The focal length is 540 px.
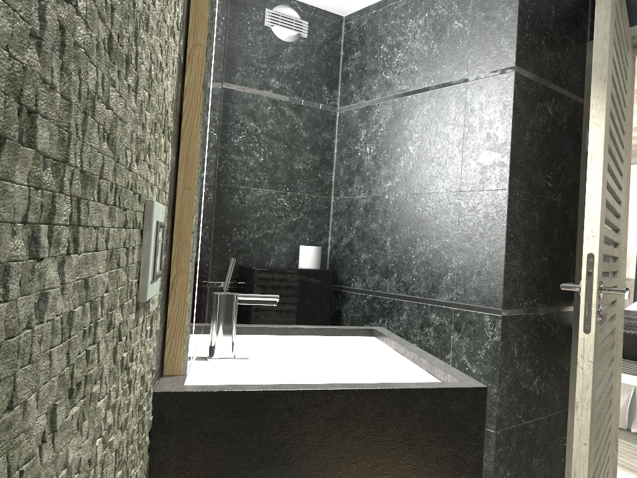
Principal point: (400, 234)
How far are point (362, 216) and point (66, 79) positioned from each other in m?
2.88

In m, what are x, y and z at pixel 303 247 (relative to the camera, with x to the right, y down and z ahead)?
(-0.57, 0.07, 3.19)

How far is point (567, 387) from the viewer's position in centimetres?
289

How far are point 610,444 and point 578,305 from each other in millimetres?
691

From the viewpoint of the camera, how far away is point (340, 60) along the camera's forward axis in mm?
3486

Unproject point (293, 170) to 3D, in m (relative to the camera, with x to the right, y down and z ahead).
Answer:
(-0.65, -0.39, 3.31)

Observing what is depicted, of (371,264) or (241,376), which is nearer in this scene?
(241,376)

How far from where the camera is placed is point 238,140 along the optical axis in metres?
3.11

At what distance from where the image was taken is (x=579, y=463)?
1796 mm

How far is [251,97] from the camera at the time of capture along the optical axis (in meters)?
3.15

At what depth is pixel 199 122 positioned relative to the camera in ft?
3.42

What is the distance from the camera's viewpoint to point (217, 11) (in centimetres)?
119

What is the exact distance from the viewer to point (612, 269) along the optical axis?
89.9 inches

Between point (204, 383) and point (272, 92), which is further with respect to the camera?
point (272, 92)

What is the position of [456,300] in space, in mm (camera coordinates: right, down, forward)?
(279, 321, 2667)

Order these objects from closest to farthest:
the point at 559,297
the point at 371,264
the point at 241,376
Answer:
the point at 241,376 < the point at 559,297 < the point at 371,264

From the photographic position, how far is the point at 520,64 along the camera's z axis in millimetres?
2538

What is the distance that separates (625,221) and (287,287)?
185 cm

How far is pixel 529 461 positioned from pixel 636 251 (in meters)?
5.39

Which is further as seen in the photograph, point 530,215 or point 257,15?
point 257,15

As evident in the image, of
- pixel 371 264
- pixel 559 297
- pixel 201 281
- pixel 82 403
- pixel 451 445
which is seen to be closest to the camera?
pixel 82 403

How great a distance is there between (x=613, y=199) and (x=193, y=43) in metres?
1.71

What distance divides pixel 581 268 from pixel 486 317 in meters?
0.70
